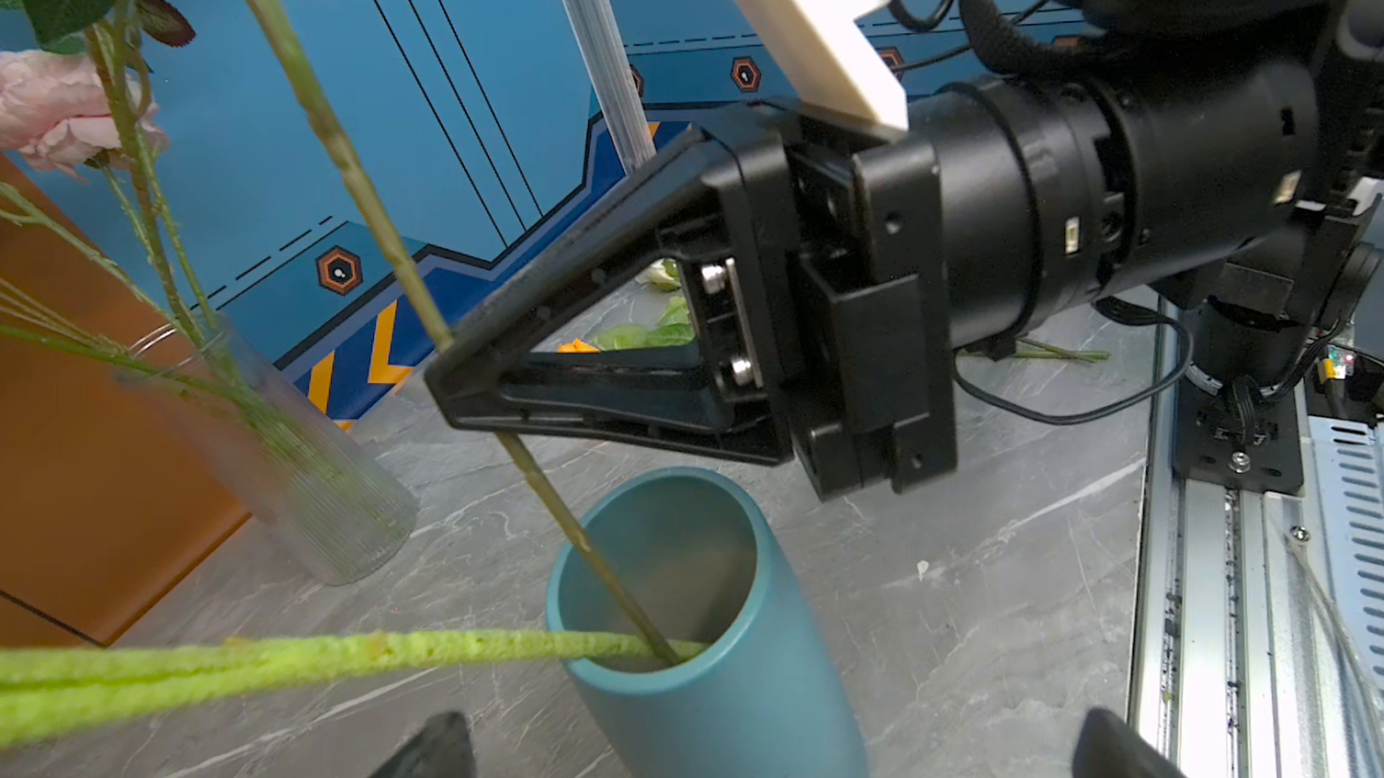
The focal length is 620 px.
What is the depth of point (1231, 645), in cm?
34.5
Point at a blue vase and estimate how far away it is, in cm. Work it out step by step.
Pixel: (733, 731)
Endpoints: (612, 743), (819, 633)
Size in the image = sqrt((819 - 612)^2 + (743 - 633)^2) = 234 px
Physical size: about 7.0 cm
Depth = focal length * physical size / size in the image = 620 * 7.0 / 234 = 18.5 cm
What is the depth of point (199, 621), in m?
0.498
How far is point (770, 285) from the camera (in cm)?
12.2
